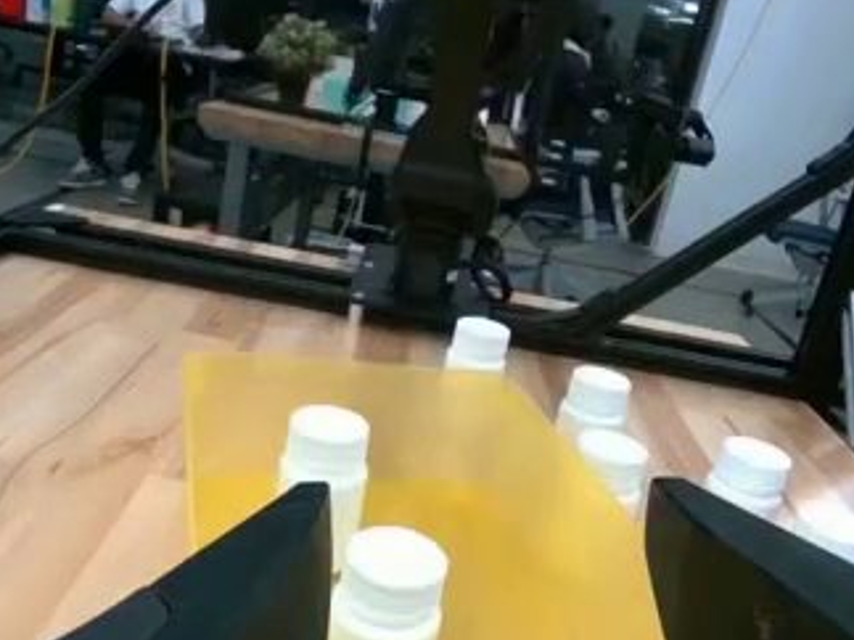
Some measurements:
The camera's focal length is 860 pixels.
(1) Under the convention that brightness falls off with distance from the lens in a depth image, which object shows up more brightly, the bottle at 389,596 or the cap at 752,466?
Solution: the bottle
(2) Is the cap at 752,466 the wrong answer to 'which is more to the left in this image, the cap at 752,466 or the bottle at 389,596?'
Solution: yes
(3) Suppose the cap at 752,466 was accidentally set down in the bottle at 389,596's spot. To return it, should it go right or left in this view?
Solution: right
